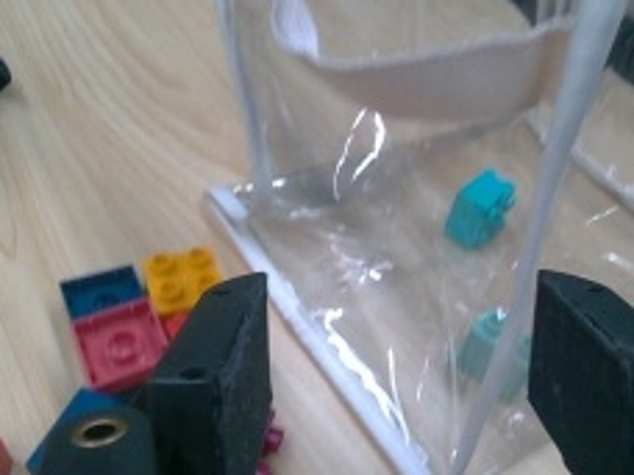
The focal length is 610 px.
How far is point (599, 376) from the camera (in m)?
0.080
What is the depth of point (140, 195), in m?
0.319
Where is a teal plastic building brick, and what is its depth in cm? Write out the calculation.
Pixel: (485, 198)
Edge pixels: (462, 245), (497, 176)
Size in the image = √((497 - 462)² + (245 - 176)²) = 77 px
Actual size ≈ 4.2 cm
Distance from the camera = focal length · actual size / size in the image = 610 · 4.2 / 77 = 33.3 cm
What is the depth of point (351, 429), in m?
0.253
